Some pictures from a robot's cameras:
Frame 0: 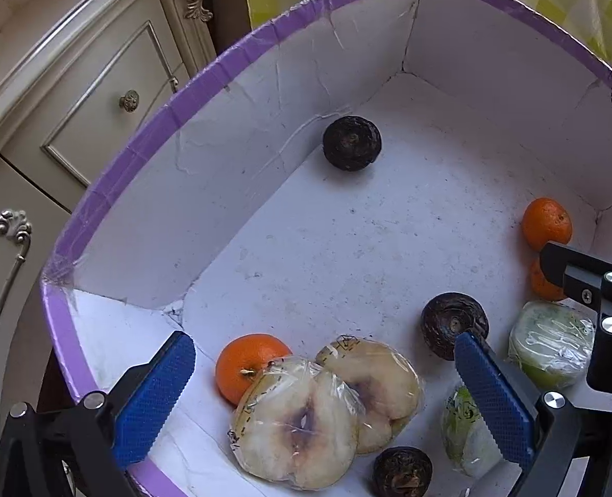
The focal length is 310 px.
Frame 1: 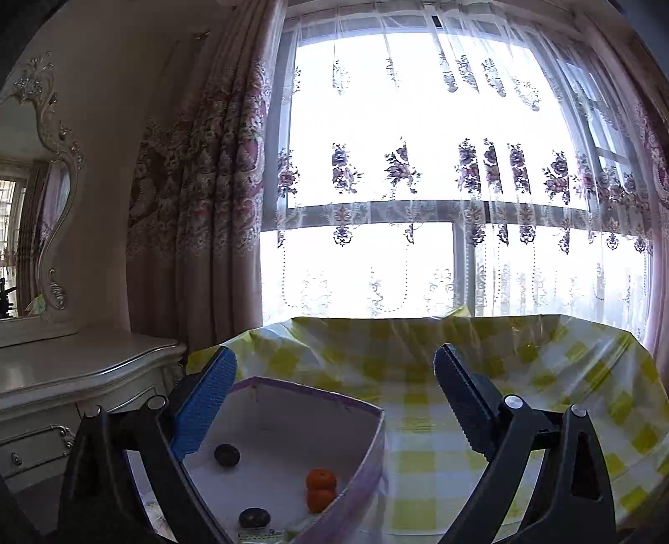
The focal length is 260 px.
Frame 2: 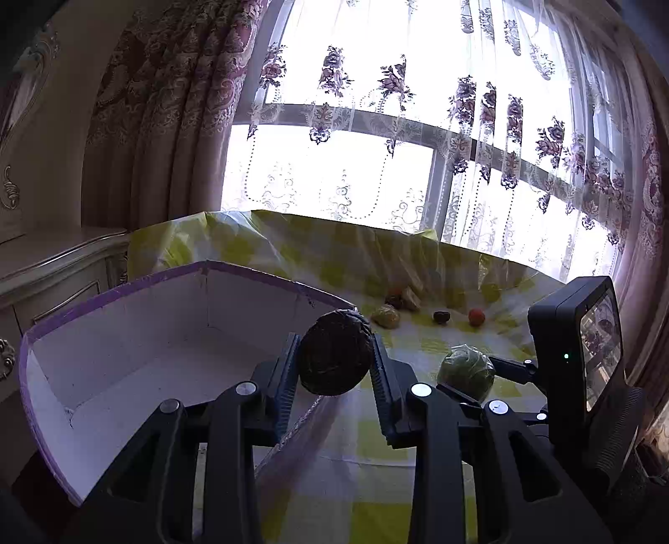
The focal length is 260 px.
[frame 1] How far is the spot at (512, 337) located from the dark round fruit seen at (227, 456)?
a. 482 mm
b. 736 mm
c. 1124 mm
b
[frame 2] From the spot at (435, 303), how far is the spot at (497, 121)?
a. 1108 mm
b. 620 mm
b
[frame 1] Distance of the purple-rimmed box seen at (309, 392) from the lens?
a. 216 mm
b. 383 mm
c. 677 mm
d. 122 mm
b
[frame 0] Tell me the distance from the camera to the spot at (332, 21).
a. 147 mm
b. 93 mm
a
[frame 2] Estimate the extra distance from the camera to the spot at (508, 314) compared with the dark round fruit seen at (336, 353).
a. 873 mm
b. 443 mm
b
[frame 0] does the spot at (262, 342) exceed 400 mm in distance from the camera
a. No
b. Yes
a
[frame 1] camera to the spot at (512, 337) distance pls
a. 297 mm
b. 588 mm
b
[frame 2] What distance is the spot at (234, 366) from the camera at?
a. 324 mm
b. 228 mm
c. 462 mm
a
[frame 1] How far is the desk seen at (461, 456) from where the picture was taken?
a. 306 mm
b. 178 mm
a
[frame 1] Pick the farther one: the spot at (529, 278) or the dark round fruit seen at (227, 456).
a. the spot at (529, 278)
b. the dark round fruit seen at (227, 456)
a
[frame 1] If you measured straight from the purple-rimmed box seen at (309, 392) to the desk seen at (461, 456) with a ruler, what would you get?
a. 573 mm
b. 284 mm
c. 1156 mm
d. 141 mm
b
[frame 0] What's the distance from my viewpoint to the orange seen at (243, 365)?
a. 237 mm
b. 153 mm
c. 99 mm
b
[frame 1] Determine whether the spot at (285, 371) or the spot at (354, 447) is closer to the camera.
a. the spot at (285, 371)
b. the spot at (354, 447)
b
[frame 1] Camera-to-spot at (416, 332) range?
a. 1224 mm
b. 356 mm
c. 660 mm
c
